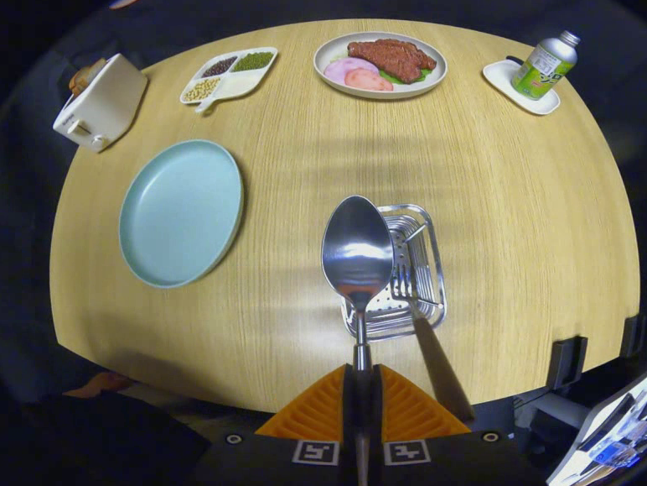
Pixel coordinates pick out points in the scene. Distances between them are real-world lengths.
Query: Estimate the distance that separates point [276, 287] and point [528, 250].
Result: 11.7 in
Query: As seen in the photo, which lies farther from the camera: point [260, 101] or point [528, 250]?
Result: point [260, 101]
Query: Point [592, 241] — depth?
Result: 9.4 in
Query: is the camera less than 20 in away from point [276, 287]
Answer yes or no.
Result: yes
